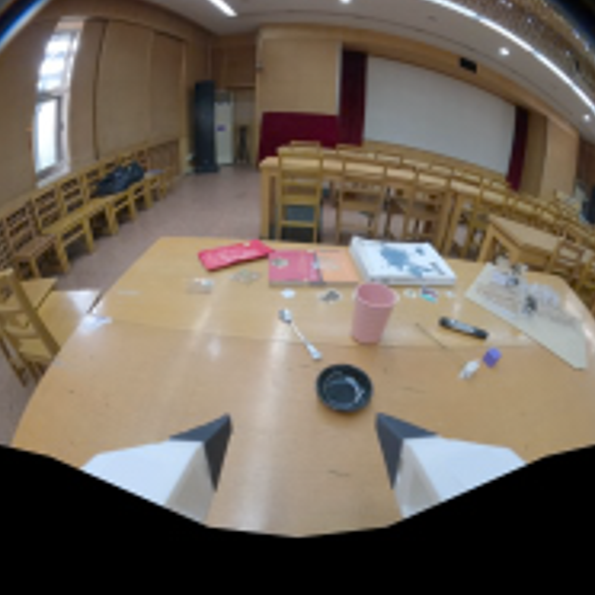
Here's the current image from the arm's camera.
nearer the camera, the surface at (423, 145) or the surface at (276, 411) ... The surface at (276, 411).
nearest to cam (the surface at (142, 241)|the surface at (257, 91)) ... The surface at (142, 241).
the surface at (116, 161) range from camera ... 2.92 m.
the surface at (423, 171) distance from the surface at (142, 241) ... 2.93 m.
